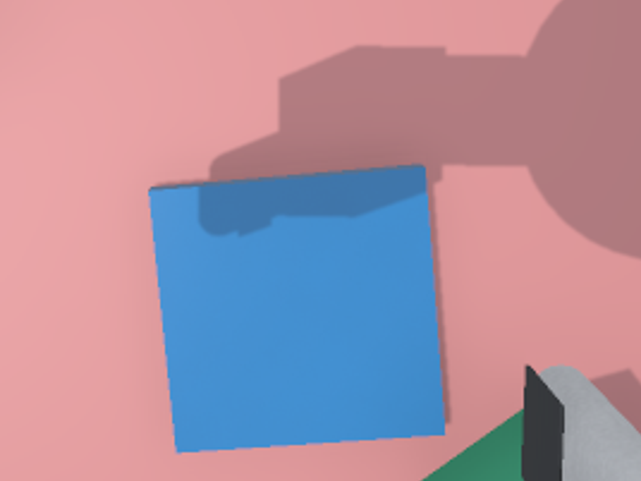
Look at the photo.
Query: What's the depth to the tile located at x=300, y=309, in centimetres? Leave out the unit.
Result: 23.5
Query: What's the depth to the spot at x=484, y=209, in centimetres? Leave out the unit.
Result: 23.7
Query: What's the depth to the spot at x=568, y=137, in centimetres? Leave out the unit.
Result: 23.4
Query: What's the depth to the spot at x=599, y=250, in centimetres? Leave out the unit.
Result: 24.1
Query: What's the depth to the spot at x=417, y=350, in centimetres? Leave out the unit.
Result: 23.9
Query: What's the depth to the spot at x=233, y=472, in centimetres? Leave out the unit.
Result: 24.9
